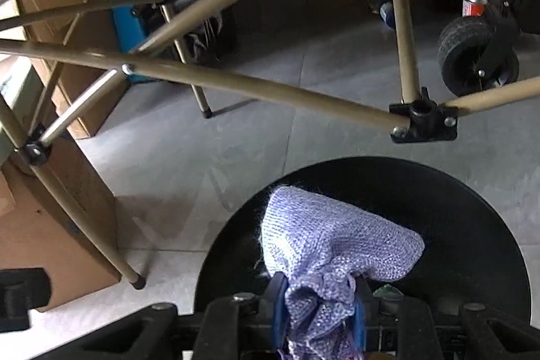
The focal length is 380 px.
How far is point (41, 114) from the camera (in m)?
0.344
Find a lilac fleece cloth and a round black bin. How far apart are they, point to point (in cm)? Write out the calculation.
Lilac fleece cloth: at (321, 241), depth ~ 13.2 cm
Round black bin: at (472, 260), depth ~ 28.4 cm
Gap across the image ~ 12.9 cm
Depth gap = 28.4 - 13.2 = 15.2 cm
Total distance = sqrt(gap across the image**2 + depth gap**2) = sqrt(12.9**2 + 15.2**2) = 19.9 cm
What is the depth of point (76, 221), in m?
0.412
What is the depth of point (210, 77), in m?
0.236
